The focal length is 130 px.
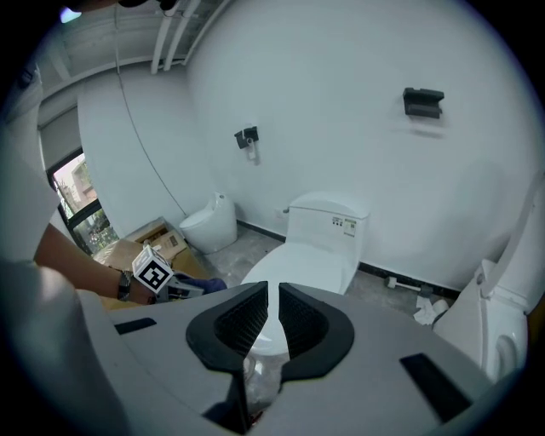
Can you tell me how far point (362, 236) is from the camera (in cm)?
46.0

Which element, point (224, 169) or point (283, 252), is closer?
point (283, 252)

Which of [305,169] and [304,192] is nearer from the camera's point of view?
[305,169]

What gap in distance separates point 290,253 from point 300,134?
71.2cm

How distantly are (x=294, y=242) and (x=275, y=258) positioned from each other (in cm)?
17.2

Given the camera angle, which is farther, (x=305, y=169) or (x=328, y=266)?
(x=305, y=169)

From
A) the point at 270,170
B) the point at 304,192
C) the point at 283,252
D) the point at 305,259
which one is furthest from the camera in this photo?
the point at 270,170

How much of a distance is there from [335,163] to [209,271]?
1.39 meters

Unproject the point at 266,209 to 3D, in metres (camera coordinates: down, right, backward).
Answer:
(-0.114, -0.093, -1.295)

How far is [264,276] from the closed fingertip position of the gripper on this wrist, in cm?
43.2

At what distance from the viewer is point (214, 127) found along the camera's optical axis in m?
1.18

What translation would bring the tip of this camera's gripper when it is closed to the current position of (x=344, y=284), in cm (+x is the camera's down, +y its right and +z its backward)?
(20.4, 28.2, -33.8)

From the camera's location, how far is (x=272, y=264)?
0.55 metres

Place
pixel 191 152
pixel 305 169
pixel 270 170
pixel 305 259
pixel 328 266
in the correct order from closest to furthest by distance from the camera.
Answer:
pixel 328 266 → pixel 305 259 → pixel 305 169 → pixel 270 170 → pixel 191 152

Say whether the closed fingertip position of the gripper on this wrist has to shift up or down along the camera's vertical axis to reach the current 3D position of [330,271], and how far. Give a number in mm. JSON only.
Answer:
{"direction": "down", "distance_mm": 147}

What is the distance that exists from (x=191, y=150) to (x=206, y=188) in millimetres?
564

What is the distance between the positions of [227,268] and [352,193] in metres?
1.21

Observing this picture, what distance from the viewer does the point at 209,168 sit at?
1.63m

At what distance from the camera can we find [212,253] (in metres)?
1.39

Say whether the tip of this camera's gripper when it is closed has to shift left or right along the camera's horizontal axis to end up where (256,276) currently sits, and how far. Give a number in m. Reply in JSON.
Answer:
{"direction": "left", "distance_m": 0.070}

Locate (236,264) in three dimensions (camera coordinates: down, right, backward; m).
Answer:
(0.433, -0.381, -1.193)

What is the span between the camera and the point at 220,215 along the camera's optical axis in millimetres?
1279

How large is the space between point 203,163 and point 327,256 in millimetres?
1847

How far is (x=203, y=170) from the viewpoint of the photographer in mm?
1585

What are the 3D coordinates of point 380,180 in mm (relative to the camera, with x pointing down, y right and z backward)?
(-212, 553, -550)

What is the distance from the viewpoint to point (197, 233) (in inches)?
46.64

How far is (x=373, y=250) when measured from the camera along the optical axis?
2.445 feet
